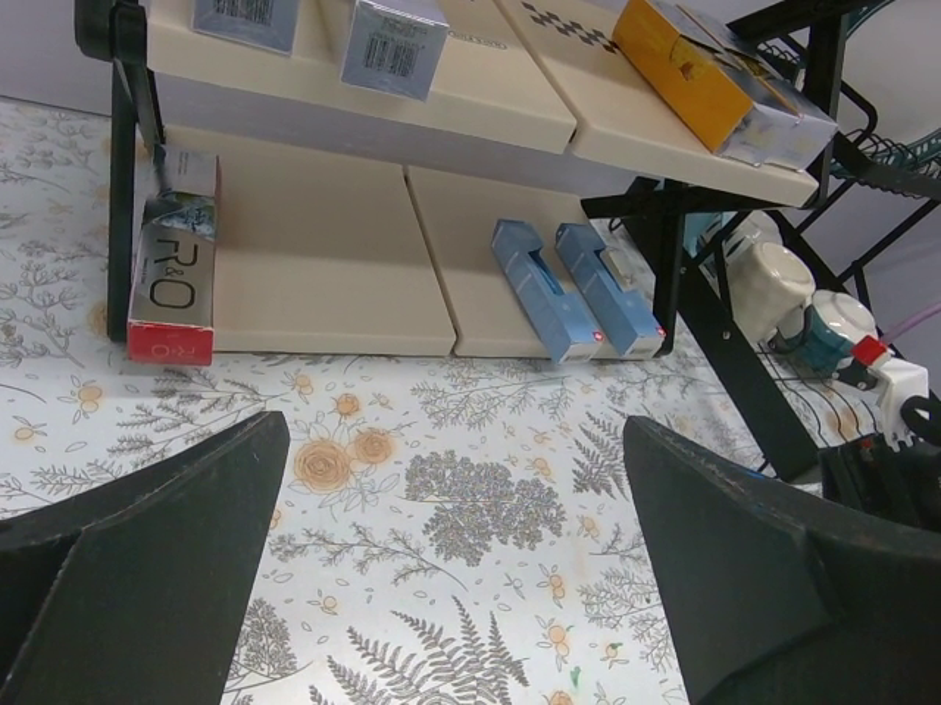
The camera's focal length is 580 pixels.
Prompt: Seen in this image, does the gripper lie right or left of the cream board at column 325, row 270?
Response: right

Prompt: camera frame: the location of the cream board at column 325, row 270 relative to the blue carton at column 563, row 322, as left/right, up/down, forward/back distances? Measure in cm.
Response: left: 20.2 centimeters; up: 4.2 centimeters; back: 2.0 centimeters

